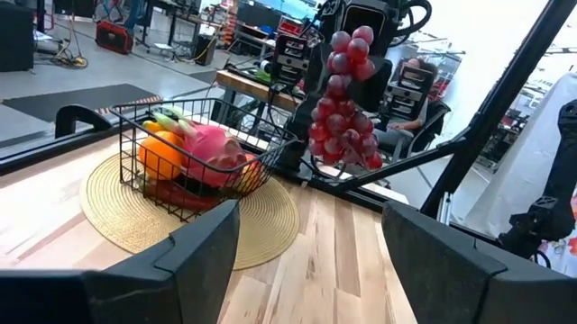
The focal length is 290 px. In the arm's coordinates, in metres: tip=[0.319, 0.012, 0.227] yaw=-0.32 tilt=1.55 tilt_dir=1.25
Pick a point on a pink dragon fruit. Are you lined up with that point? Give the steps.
Pink dragon fruit: pixel (212, 148)
Where the gripper would land if lowered vertically: below the image
Error right in the image ≈ -0.095 m
Error up in the image ≈ 0.313 m
Image right, in the arm's axes = (cos(yaw), sin(yaw)) = (cos(-0.32), sin(-0.32)) = (0.949, -0.315)
Image up, in the arm's axes = (-sin(yaw), cos(yaw)) = (0.315, 0.949)
Move = error right × image right + error up × image up = -0.095 × (0.949, -0.315) + 0.313 × (0.315, 0.949) = (0.008, 0.327) m
Target = tip + move = (0.319, 0.012) + (0.008, 0.327) = (0.327, 0.339) m
Distance to move = √(0.008² + 0.327²) = 0.327 m
Lined up (within 0.02 m)? 0.327 ≥ 0.02, so no
